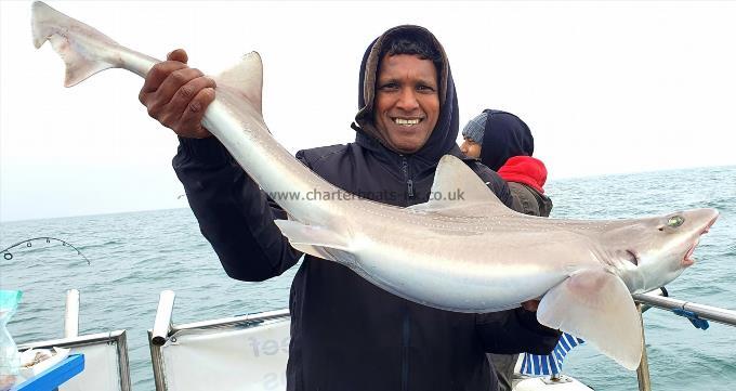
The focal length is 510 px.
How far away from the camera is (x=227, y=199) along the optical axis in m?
2.28

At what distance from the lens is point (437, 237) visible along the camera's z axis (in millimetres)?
2234

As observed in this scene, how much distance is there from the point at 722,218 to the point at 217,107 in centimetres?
3093

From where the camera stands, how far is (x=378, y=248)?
2158 mm

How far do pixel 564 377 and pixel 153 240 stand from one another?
1666 inches

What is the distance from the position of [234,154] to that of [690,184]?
6135 centimetres

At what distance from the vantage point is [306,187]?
2199 mm

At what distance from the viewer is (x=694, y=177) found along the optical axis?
7544 cm

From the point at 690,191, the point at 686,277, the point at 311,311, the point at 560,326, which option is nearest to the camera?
the point at 560,326

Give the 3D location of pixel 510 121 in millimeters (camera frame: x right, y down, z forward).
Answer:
(1314, -679, 4727)

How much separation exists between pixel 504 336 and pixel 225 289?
1685 cm

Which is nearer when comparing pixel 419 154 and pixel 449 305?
pixel 449 305

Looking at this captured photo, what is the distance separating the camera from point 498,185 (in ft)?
9.80

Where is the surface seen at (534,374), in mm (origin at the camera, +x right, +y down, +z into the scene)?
(1706, 1834, 5258)

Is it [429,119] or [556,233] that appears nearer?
[556,233]

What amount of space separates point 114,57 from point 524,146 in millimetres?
3576

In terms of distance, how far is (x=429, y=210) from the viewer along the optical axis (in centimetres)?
240

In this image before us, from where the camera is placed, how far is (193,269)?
2342 cm

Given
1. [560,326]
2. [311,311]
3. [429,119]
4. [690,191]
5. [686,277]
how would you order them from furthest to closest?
[690,191], [686,277], [429,119], [311,311], [560,326]

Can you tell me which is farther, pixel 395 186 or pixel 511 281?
pixel 395 186

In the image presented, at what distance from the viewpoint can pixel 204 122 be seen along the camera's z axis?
86.1 inches

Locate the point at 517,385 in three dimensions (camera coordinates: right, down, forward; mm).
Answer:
(1454, 1837, 4965)

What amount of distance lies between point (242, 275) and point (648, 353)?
30.6ft
